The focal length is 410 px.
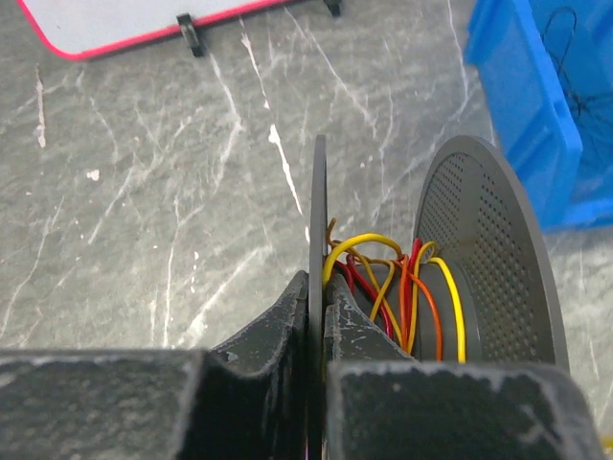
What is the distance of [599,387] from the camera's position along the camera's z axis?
0.311 meters

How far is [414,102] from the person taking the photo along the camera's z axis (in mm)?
408

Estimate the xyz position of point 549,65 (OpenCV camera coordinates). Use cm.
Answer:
(17.3, -11.7, 27.9)

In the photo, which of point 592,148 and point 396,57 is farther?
point 396,57

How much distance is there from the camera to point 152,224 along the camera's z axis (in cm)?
39.4

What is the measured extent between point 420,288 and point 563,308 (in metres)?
0.236

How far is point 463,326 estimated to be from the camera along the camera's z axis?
155mm

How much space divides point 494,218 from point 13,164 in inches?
18.11

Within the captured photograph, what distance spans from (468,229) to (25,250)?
0.401 meters

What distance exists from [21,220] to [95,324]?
130mm

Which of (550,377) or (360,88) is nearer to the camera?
(550,377)

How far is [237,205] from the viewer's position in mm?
392

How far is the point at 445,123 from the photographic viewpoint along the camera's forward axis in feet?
1.306

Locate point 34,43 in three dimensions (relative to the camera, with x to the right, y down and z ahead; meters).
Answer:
(-0.297, -0.204, 0.476)

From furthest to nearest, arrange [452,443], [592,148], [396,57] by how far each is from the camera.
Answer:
[396,57] > [592,148] > [452,443]

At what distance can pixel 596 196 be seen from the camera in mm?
357

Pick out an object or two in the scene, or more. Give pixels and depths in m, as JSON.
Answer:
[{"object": "dark grey spool", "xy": [486, 259], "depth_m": 0.147}]

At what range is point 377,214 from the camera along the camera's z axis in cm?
37.6
